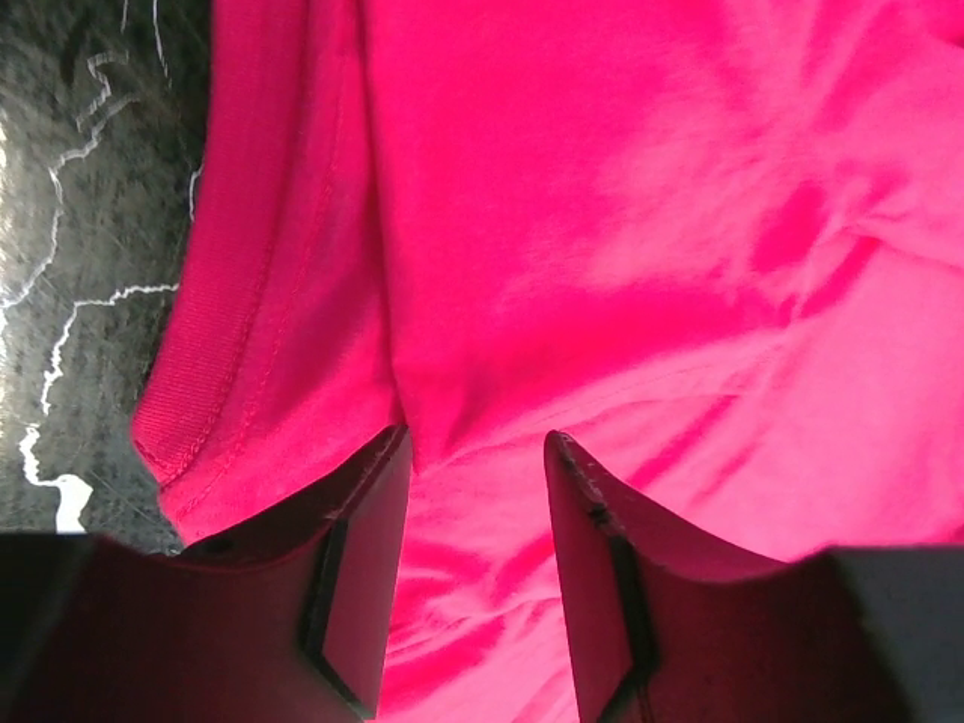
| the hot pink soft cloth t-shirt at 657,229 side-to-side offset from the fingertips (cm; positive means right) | +5.6 |
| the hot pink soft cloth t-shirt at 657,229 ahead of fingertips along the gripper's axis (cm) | 7.2 |
